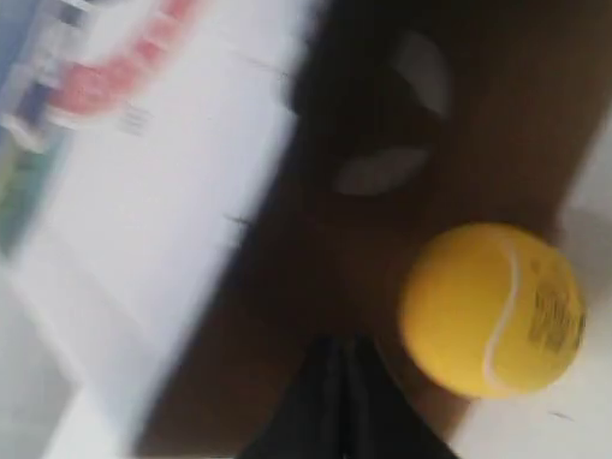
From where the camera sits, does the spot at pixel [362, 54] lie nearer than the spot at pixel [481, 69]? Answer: No
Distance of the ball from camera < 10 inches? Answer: Yes
